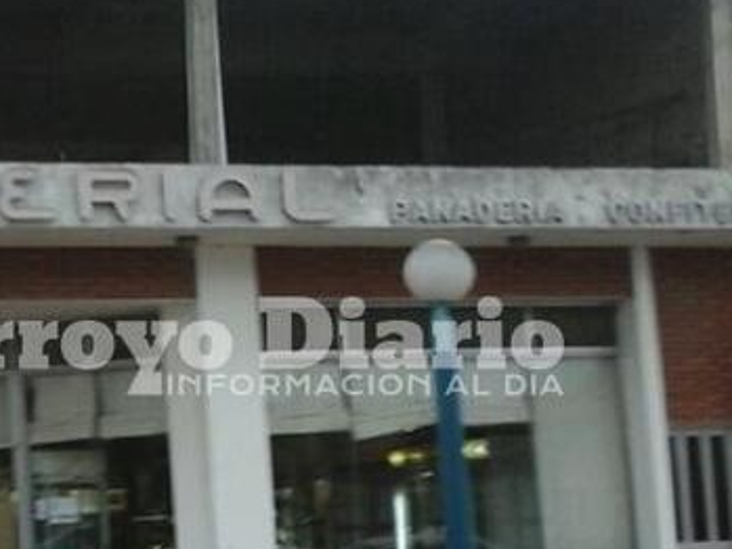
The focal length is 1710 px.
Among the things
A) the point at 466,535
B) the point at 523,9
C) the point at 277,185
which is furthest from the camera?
the point at 523,9

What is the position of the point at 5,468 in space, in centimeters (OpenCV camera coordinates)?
(-338, 182, 1575)

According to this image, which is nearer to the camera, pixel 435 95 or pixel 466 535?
pixel 466 535

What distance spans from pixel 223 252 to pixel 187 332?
76cm

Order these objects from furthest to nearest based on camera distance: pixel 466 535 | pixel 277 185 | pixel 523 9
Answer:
1. pixel 523 9
2. pixel 277 185
3. pixel 466 535

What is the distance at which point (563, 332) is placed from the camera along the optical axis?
15.8 meters

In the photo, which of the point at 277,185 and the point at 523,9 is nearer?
the point at 277,185

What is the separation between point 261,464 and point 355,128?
6974 millimetres

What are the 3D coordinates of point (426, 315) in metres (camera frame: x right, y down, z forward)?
(0.55, 0.37, 15.57)

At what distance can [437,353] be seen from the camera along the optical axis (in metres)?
11.4

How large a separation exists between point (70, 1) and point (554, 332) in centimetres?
569

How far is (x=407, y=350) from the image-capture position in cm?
1543

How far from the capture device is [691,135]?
16391 millimetres

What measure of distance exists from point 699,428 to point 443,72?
5.43m

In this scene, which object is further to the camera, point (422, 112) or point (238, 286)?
point (422, 112)

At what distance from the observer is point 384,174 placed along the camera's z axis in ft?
47.3

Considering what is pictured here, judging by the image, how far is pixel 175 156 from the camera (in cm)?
2020

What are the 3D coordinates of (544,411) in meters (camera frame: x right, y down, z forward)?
(1.63, 1.26, 15.81)

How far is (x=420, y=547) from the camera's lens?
49.9 ft

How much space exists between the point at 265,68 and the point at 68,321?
16.4 feet

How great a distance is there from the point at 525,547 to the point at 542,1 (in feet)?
18.6

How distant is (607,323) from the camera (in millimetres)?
16018

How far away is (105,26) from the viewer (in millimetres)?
17450
